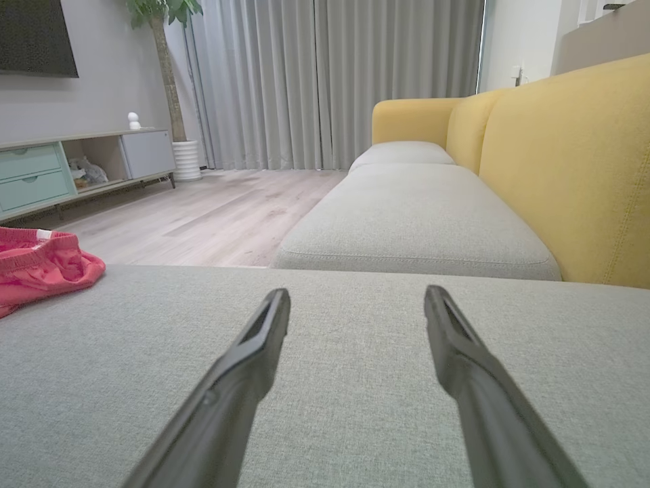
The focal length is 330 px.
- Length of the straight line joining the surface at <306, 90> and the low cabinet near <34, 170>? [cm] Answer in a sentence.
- That's roughly 248 cm.
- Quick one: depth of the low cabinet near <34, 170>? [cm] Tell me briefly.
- 196 cm or so.
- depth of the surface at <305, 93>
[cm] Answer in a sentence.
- The camera is 362 cm from the surface at <305, 93>.
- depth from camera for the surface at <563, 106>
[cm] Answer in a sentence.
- The camera is 70 cm from the surface at <563, 106>.
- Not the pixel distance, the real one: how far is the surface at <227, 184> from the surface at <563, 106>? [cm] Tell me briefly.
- Approximately 287 cm.
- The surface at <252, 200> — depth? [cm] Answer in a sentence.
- It's about 253 cm away.
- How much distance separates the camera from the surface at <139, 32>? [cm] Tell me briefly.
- Roughly 312 cm from the viewpoint.
